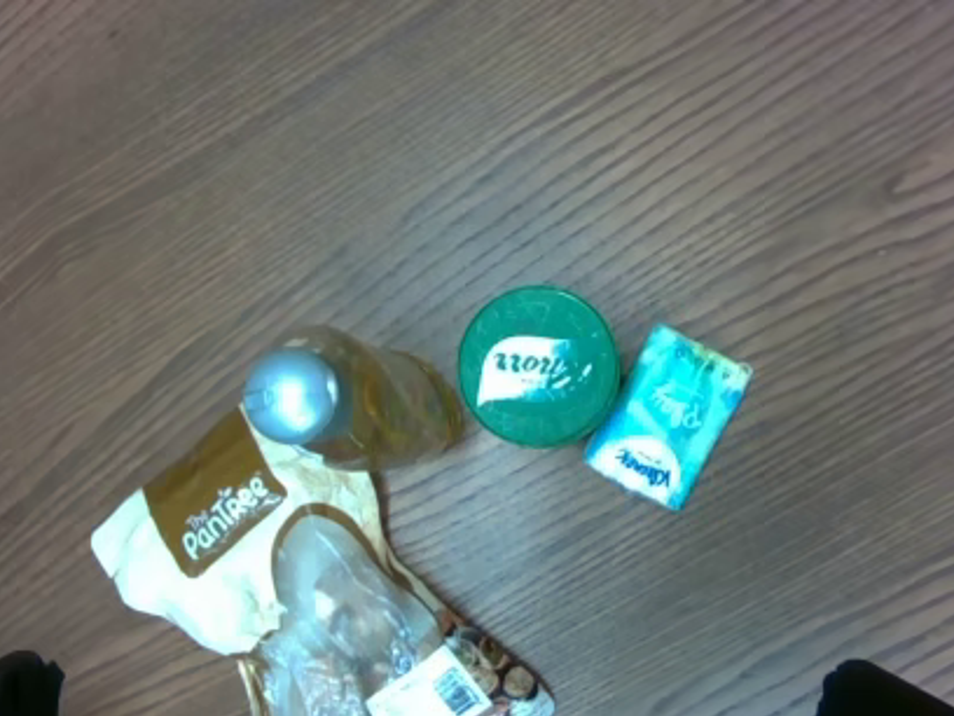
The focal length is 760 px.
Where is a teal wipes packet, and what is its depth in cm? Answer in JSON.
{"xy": [655, 441], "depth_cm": 35.1}
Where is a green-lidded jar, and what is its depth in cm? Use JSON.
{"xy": [541, 366], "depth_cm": 29.9}
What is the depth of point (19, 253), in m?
0.444
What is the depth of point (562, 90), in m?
0.388
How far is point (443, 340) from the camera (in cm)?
39.7
